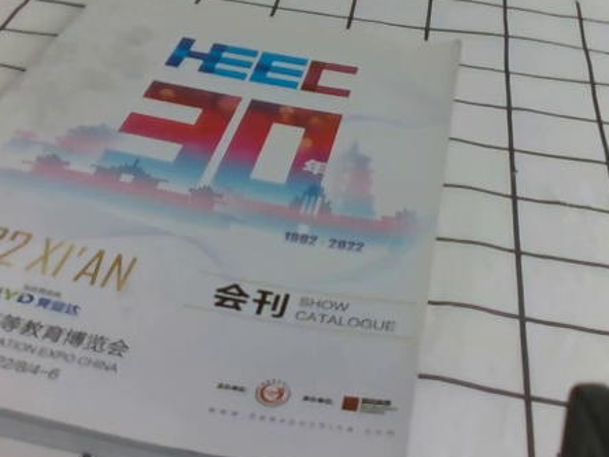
1. Point <157, 203> or point <206, 72>, farther from camera?
(1) point <157, 203> (2) point <206, 72>
(2)
2. What depth does the camera see point <604, 339> at?
(1) 185 millimeters (2) 338 millimeters
(2)
3. Using depth, how far is point <604, 339> from point <227, 320>?
(1) 515 millimeters (2) 280 millimeters (3) 152 millimeters (4) 948 millimeters
(3)
